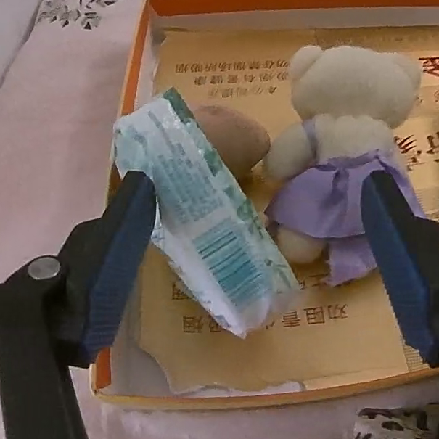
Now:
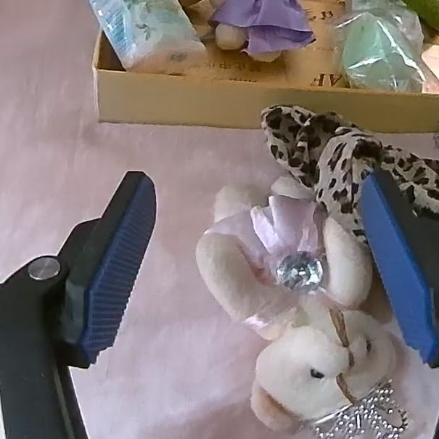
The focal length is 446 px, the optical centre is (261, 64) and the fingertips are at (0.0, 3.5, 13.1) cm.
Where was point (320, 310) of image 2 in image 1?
out of view
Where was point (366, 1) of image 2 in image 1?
out of view
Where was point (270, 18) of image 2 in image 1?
[358, 218]
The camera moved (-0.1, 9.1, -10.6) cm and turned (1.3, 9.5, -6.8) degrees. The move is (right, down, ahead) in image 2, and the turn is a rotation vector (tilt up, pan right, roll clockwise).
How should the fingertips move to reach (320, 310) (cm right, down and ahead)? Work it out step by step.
Same point in image 1: out of view, so can't triangulate
Depth ~ 13.6 cm
Right of the camera ~ 2.0 cm
Down from the camera ~ 8.5 cm
Offset = (right, down, depth) - fingertips = (2.0, 8.5, 13.6) - (0.0, 3.5, 13.1) = (2.0, 5.0, 0.5) cm
If I closed now, would that point be between the fingertips? no
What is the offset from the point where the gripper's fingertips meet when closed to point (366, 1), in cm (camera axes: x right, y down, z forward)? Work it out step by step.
Same point in image 1: out of view, so can't triangulate
Depth ~ 31.7 cm
Right of the camera = (x - centre x) * depth / focal length = (366 - 261) * 31.7 / 446 = 7.5 cm
Down from the camera = (y - centre y) * depth / focal length = (1 - 64) * 31.7 / 446 = -4.5 cm
Offset = (right, down, depth) - fingertips = (7.5, -4.5, 31.7) - (0.0, 3.5, 13.1) = (7.5, -8.0, 18.6) cm
If I closed now, would that point be between the fingertips? no
